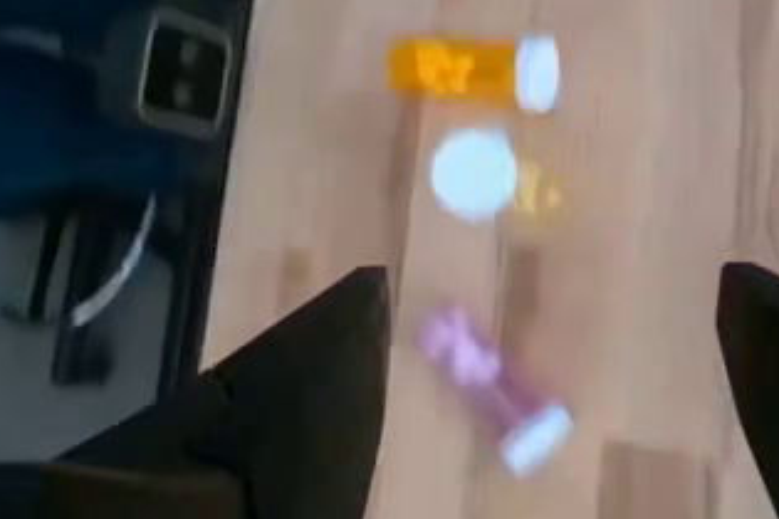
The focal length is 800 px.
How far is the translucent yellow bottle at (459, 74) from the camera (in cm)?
31.8
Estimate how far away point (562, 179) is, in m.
0.29
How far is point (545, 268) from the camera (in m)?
0.29
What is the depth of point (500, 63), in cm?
30.0
